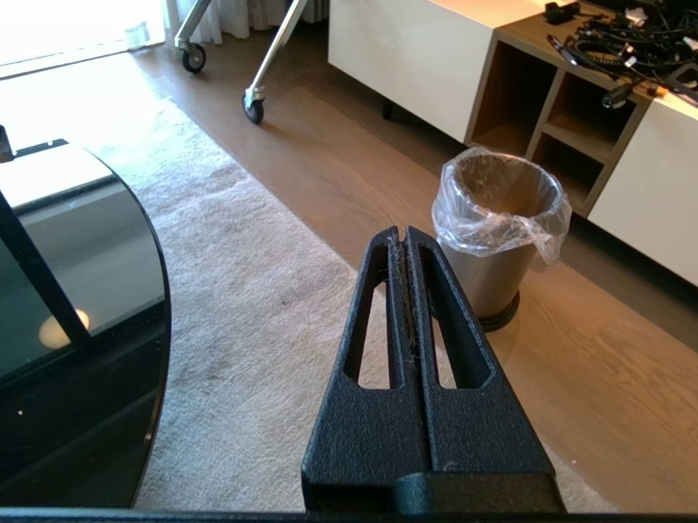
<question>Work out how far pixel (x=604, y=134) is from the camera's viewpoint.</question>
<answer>1020 mm.</answer>
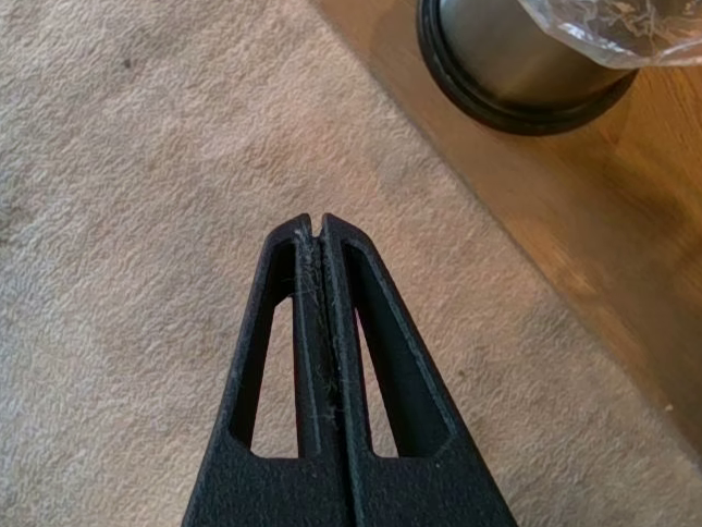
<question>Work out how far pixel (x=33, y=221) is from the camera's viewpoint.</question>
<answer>649 mm.</answer>
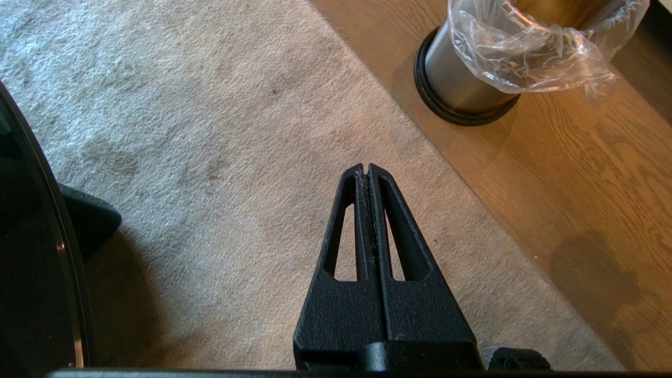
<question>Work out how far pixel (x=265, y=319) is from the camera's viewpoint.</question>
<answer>648 mm.</answer>
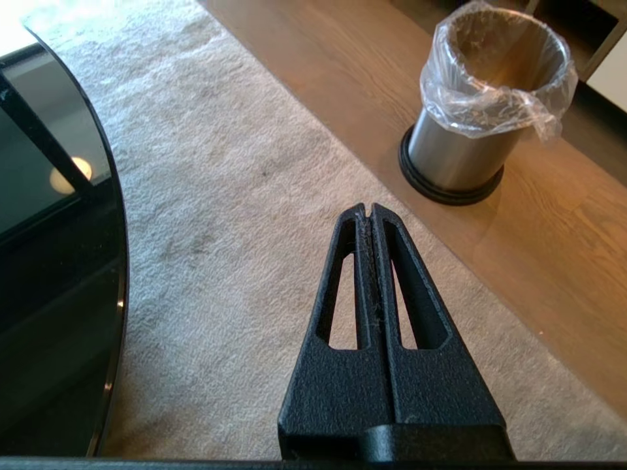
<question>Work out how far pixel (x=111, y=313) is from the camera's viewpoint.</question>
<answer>312 mm.</answer>
